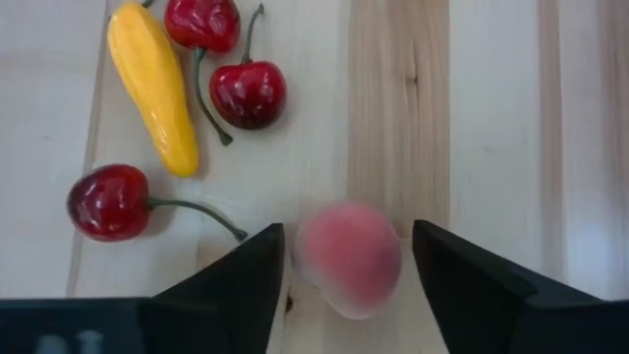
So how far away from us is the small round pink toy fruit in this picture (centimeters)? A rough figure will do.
8 centimetres
